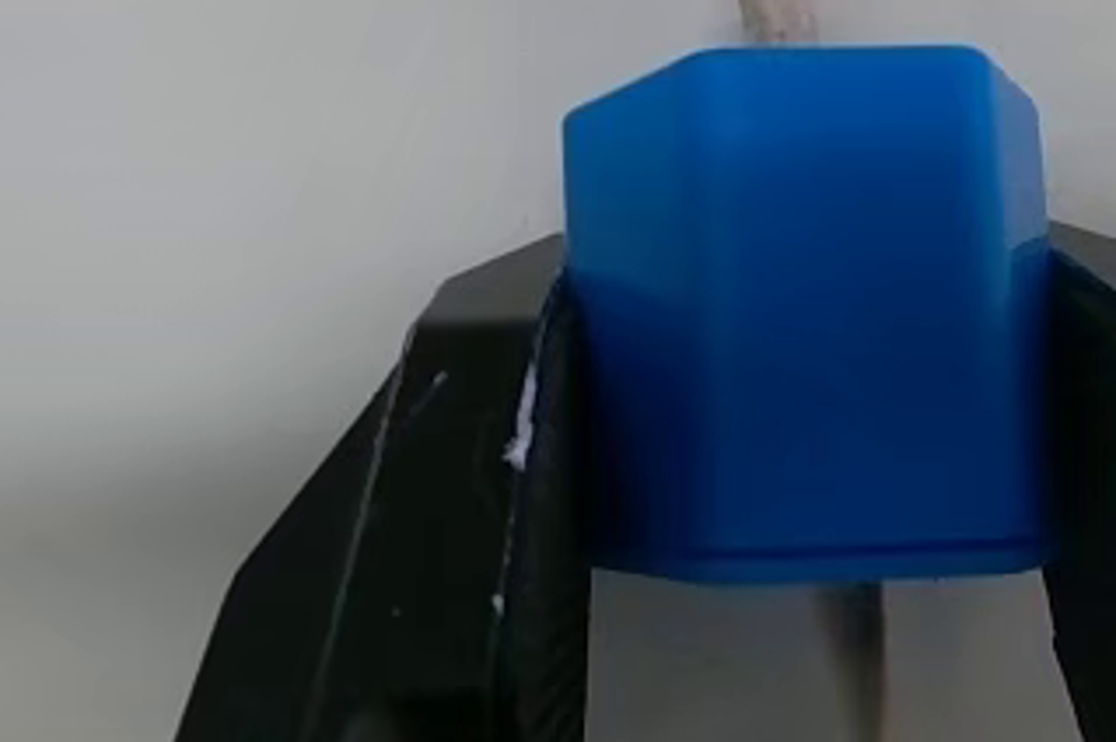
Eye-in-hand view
Query: Is the small blue plastic block's width bigger than 40 mm?
A) No
B) Yes
Result: A)
Query: Quick one: depth of the small blue plastic block?
A) 38 mm
B) 78 mm
Result: B)
